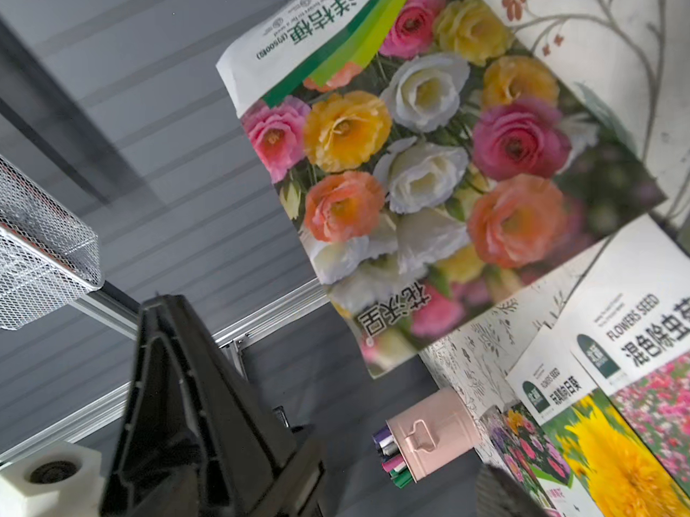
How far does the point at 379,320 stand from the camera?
140 mm

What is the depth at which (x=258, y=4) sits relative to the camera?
426 mm

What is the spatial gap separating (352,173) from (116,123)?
1.387 feet

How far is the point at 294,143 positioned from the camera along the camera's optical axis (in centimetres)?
16.6

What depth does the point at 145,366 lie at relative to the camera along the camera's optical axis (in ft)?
0.468

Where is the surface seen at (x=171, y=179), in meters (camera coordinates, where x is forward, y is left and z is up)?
(0.530, 0.249, 0.105)

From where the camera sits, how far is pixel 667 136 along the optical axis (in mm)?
116

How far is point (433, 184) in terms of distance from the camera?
14.7 cm

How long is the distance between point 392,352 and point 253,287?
2.258 ft

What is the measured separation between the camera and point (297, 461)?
152 mm

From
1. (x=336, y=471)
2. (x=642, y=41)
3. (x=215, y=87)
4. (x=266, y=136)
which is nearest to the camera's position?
(x=642, y=41)

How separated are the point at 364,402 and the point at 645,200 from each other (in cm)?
69.0

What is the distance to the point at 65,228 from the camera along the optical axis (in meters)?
0.422

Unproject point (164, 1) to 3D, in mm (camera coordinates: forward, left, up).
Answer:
(390, 187, 249)

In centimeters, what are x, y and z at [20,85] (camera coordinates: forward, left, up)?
(38.7, 33.9, 16.7)

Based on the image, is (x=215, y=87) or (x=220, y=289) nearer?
(x=215, y=87)

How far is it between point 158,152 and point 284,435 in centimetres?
45.8

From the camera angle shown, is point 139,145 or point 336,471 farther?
point 336,471

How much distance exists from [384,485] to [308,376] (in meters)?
0.255

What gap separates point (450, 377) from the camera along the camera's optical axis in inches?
21.36

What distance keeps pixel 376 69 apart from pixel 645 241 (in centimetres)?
12.6

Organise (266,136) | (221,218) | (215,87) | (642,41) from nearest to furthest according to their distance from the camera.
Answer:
(642,41) < (266,136) < (215,87) < (221,218)
